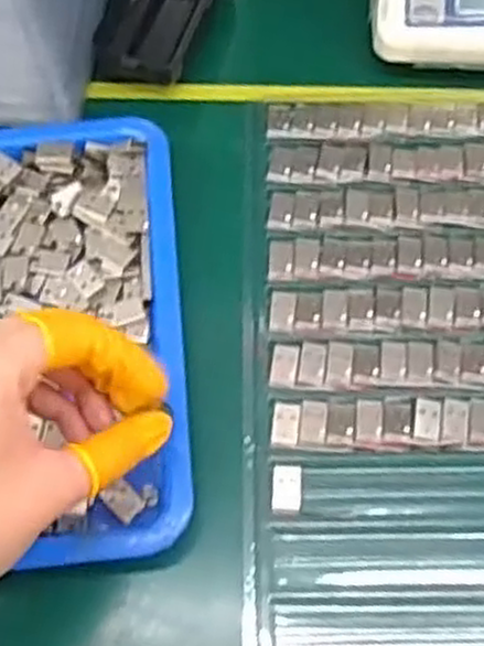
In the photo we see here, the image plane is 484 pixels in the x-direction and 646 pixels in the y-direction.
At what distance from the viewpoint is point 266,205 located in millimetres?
424

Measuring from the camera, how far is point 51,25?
39.8 centimetres

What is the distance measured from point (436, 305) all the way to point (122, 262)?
15.0 cm

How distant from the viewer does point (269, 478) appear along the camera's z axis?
0.362 m

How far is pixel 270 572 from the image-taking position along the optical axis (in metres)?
0.347

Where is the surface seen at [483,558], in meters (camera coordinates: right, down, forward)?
(0.100, 0.097, 0.346)

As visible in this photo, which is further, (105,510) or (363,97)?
(363,97)

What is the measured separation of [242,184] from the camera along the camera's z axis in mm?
433

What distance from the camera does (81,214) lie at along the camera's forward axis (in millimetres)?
414

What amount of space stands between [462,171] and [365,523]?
0.615 ft

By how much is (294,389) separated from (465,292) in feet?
0.312

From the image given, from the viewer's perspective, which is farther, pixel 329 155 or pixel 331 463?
pixel 329 155

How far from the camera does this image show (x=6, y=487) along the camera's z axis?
0.267 m

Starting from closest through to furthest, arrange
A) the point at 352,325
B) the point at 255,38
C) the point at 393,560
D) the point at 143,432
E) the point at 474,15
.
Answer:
the point at 143,432, the point at 393,560, the point at 352,325, the point at 474,15, the point at 255,38

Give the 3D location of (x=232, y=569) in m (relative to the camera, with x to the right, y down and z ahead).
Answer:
(-0.004, 0.102, 0.353)

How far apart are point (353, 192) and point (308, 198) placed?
0.023 m

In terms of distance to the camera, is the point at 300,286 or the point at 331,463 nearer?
the point at 331,463

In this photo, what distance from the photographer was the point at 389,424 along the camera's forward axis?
369 millimetres

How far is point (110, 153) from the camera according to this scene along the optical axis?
1.384 ft

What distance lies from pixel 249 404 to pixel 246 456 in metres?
0.024

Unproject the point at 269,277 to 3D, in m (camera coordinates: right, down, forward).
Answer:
(0.014, -0.022, 0.404)

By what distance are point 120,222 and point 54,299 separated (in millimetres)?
49

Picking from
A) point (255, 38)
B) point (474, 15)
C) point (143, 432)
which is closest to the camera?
point (143, 432)
